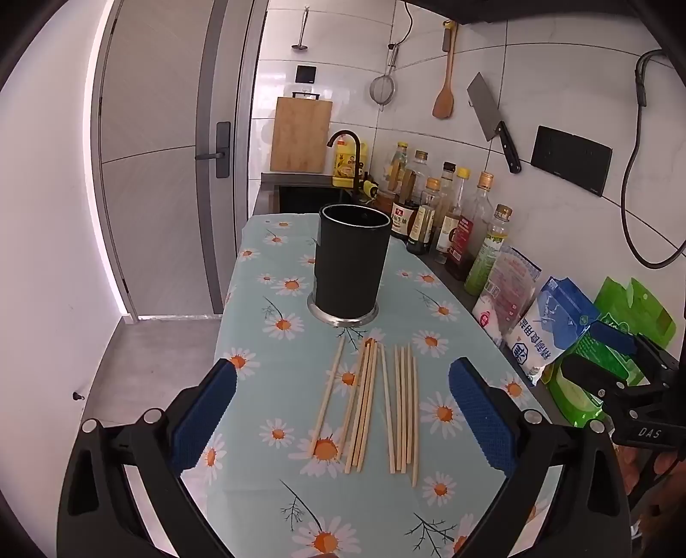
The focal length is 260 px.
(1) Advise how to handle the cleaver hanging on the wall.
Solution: Grip it firmly by its handle and keep clear of the blade's edge.
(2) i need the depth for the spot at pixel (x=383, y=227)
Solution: 34 centimetres
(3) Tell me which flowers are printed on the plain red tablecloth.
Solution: The tablecloth isn't plain red; it's pale blue-green with daisies.
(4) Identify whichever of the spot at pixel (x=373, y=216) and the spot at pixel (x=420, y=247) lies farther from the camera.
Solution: the spot at pixel (x=420, y=247)
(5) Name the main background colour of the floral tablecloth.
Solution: Light blue-green
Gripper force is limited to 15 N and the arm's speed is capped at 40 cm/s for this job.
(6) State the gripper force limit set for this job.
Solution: 15 N
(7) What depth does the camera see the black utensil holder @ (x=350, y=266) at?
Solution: 36 centimetres
